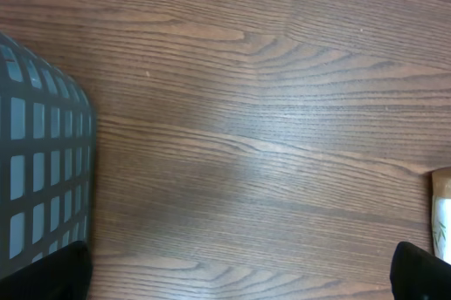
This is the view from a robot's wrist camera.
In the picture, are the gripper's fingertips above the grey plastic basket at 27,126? No
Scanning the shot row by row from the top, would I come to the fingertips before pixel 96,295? Yes
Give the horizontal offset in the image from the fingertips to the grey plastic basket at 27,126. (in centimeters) Left 13.3 centimeters
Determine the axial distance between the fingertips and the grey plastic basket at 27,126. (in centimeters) Roughly 9.9 centimeters
